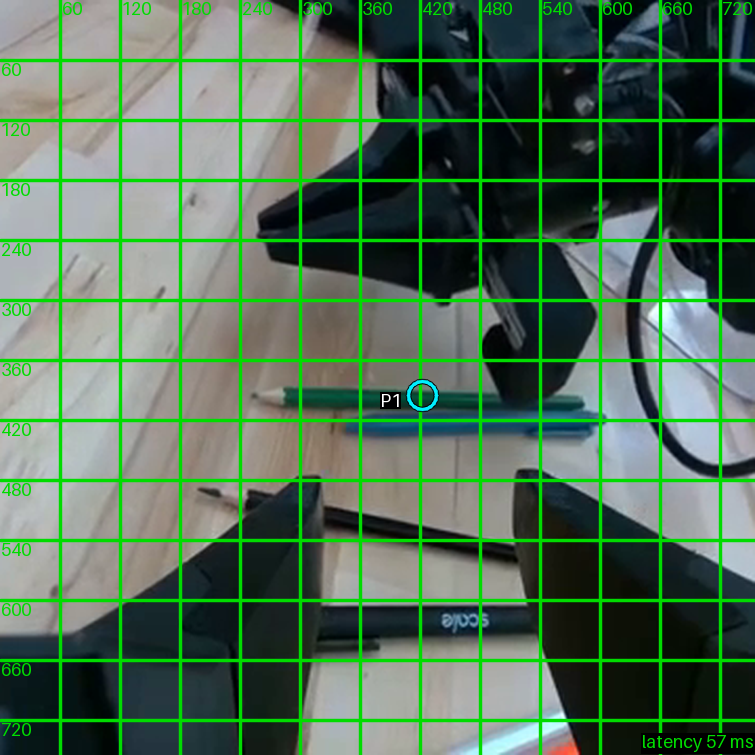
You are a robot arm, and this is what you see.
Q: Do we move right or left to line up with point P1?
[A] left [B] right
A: [B] right
